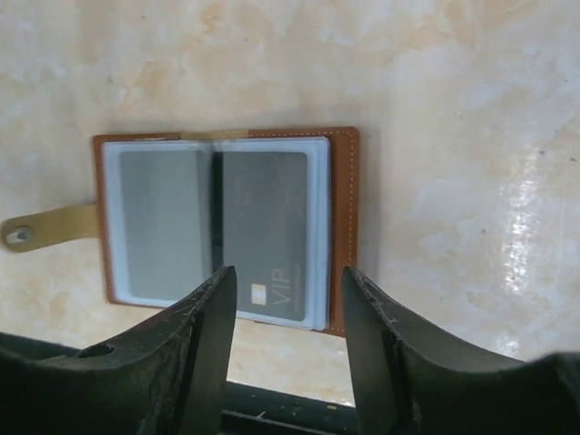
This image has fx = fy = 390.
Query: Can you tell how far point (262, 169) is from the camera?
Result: 198 millimeters or so.
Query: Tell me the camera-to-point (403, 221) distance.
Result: It's about 194 millimeters away.
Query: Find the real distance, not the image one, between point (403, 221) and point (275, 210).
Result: Estimated: 64 millimeters.
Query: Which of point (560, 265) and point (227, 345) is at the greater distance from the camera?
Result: Probably point (560, 265).
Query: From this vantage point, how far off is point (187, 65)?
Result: That's 215 millimeters.
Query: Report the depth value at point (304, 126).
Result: 201 millimeters, roughly.
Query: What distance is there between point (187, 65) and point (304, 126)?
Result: Roughly 74 millimeters in a straight line.
